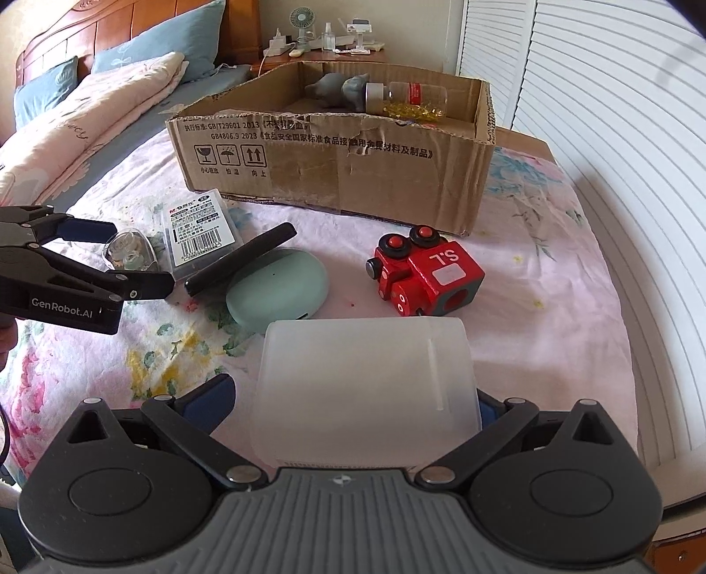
[INFO] the point at (483, 384)/the point at (124, 435) closer to camera: The point at (124, 435)
[INFO] the point at (268, 54) camera depth: 39 inches
[INFO] the point at (483, 384) / the point at (124, 435) distance: 6 inches
[INFO] spatial distance the point at (219, 310) to the point at (268, 54): 50 inches
[INFO] the point at (219, 310) range from camera: 7 inches
[INFO] the point at (339, 20) distance from viewpoint: 40 inches
[INFO] the point at (109, 331) z-depth: 5 inches
